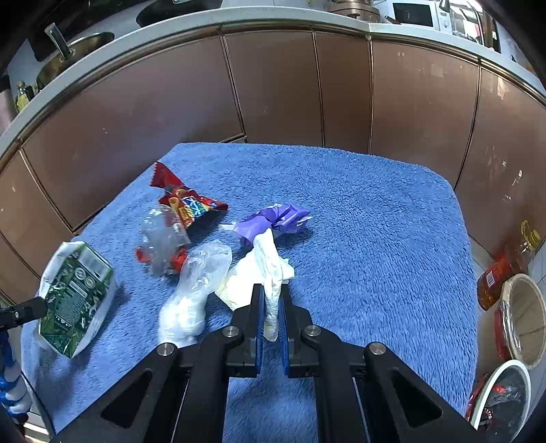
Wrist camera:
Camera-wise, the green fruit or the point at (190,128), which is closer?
I can't see the green fruit here.
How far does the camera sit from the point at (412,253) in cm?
About 16.5 cm from the camera.
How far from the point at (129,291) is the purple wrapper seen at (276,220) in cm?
Close to 17.7 cm.
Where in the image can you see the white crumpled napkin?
(270,269)
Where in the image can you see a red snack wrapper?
(186,203)
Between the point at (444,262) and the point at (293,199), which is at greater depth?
the point at (293,199)
